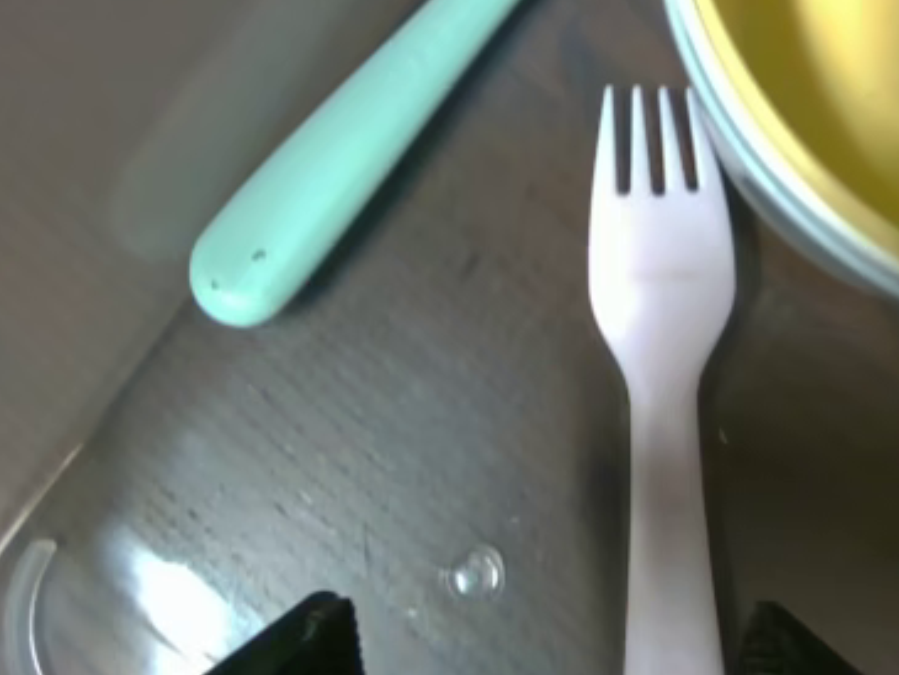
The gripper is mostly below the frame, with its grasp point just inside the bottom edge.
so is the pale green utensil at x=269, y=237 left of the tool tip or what yep
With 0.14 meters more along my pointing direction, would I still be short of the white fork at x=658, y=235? nope
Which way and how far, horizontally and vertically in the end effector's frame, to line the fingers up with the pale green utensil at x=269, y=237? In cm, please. It's 5.1 centimeters to the left and 3.2 centimeters up in the gripper's frame.
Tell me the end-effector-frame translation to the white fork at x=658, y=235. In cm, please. In gripper coordinates, the offset from the fingertips to the white fork at x=658, y=235 is 2.1 centimeters to the right, 3.4 centimeters up and 6.8 centimeters forward.
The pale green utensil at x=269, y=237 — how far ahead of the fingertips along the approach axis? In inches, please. I'd say 2.9 inches.
